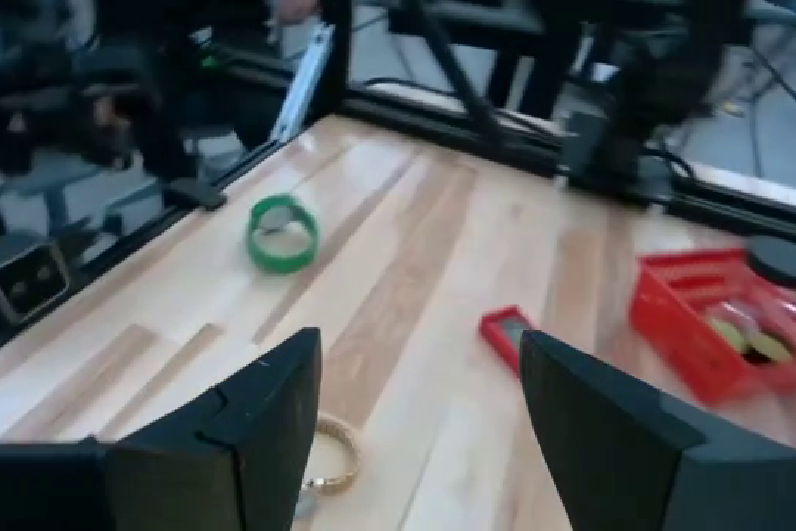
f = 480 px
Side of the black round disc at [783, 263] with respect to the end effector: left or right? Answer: right
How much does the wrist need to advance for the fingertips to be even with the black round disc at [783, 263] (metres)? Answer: 0.190
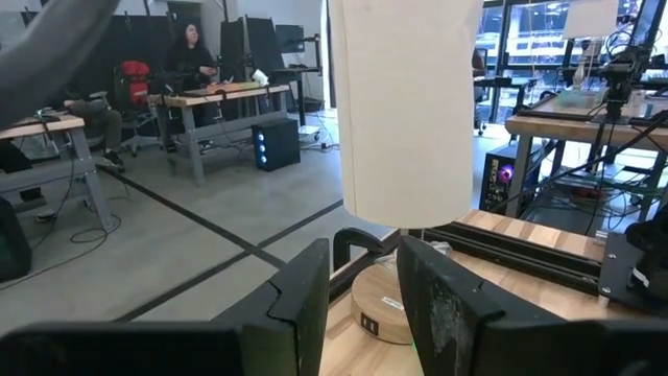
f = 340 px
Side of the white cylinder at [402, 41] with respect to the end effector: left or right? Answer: right
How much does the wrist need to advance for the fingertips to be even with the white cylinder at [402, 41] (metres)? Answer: 0.232
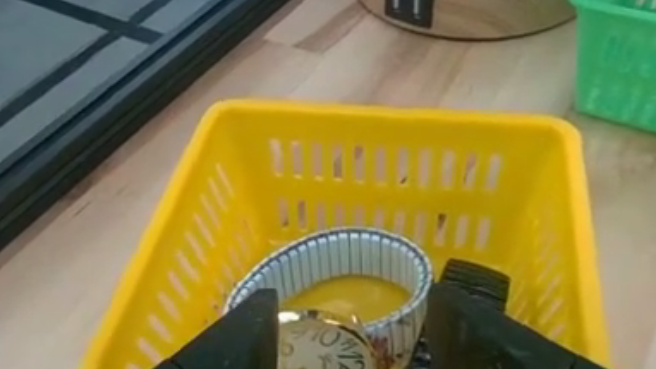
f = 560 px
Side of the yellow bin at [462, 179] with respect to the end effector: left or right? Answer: right
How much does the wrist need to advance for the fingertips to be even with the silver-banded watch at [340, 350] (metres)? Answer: 0.032
